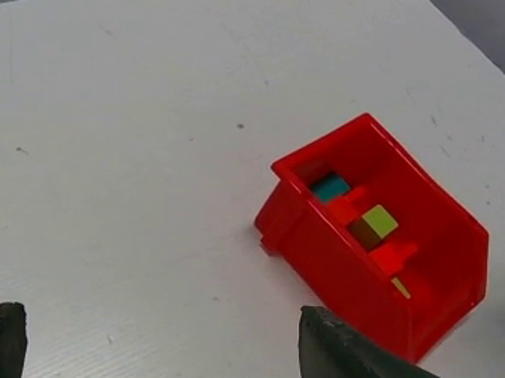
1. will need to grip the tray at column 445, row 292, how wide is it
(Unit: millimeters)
132
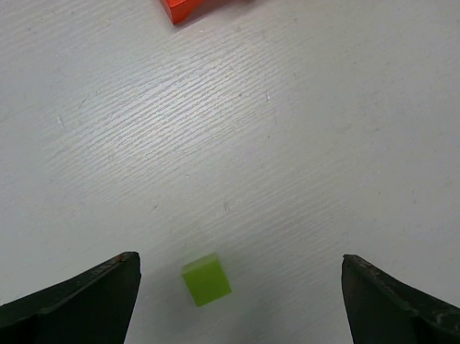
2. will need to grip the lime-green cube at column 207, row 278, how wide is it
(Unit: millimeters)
27
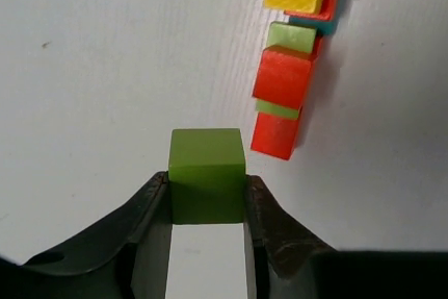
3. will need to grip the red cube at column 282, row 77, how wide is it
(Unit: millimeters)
25
